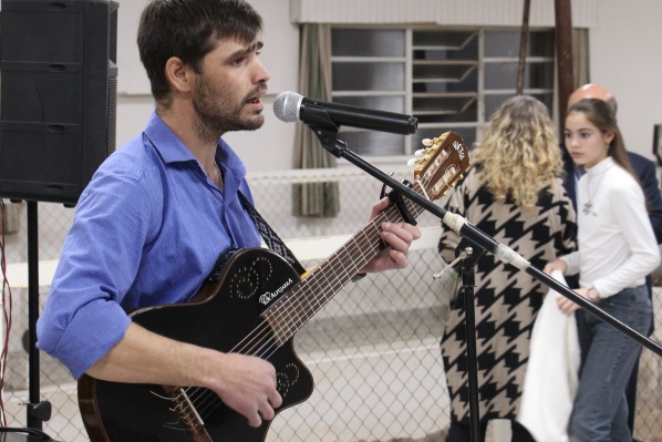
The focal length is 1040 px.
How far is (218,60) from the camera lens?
87.0 inches

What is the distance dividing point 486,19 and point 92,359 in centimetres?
747

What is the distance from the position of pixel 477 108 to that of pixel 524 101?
527 centimetres

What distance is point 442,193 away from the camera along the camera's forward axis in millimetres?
2686

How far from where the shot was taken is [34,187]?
9.47 feet

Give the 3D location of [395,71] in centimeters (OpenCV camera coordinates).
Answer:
(55, -126, 883)

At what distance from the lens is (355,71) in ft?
28.3

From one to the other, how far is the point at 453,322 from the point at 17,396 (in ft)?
10.3

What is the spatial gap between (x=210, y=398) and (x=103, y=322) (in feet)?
1.19

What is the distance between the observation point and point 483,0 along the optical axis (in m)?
8.89

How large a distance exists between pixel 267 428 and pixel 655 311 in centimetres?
607

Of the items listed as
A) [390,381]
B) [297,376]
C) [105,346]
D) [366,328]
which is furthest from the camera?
[366,328]

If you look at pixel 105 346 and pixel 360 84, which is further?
pixel 360 84

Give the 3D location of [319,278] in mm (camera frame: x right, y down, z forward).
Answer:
(-27, 135, 2443)

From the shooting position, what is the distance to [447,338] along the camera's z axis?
393cm

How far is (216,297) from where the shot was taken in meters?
2.21

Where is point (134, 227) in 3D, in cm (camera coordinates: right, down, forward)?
(-39, 1, 205)

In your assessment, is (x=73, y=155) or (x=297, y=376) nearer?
(x=297, y=376)

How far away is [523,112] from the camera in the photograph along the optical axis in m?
3.91

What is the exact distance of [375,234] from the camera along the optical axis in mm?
2585

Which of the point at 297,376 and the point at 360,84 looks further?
the point at 360,84

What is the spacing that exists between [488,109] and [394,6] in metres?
1.42

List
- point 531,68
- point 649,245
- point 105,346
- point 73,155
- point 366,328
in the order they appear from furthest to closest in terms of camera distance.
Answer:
1. point 531,68
2. point 366,328
3. point 649,245
4. point 73,155
5. point 105,346
